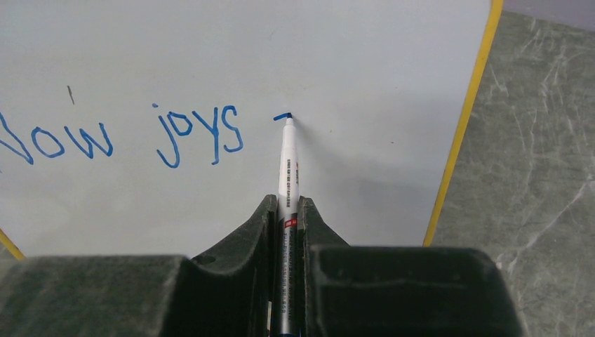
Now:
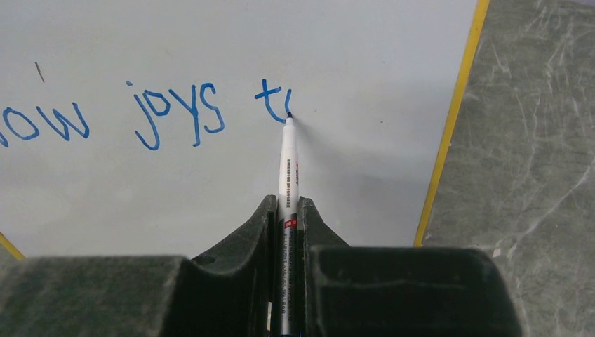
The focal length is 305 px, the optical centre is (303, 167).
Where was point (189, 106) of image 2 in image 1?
[210, 127]
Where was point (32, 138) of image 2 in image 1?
[57, 156]
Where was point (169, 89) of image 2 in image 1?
[192, 111]
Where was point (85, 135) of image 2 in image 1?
[108, 153]
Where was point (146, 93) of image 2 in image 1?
[170, 115]
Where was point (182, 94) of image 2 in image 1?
[205, 115]
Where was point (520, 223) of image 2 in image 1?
[520, 237]
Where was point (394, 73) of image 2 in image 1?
[405, 98]
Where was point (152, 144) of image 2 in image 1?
[172, 162]
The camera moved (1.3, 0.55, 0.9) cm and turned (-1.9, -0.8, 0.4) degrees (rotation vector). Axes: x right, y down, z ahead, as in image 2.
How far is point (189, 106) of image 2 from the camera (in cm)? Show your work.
Match in image 1: (210, 127)
Lens distortion: small
With the camera's turn undone = (210, 127) rotated by (1.9, 0.8, -0.4) degrees = (214, 117)
Shift in x = 214 - 189 = 25 px
Pixels from centre = 214 - 303 = -89 px
Depth = (focal length * move right - pixels from centre * move ahead) / shift = (305 * 1.3 - (-89) * 0.9) / 25 = (396.5 - (-80.1)) / 25 = 476.6 / 25 = 19.1 cm
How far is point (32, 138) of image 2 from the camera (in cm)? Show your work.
Match in image 1: (57, 156)
Lens distortion: small
With the camera's turn undone = (57, 156) rotated by (1.9, 0.8, -0.4) degrees = (63, 148)
Shift in x = 63 - 32 = 31 px
Pixels from centre = 63 - 303 = -240 px
Depth = (focal length * move right - pixels from centre * move ahead) / shift = (305 * 1.3 - (-240) * 0.9) / 31 = (396.5 - (-216)) / 31 = 612.5 / 31 = 19.8 cm
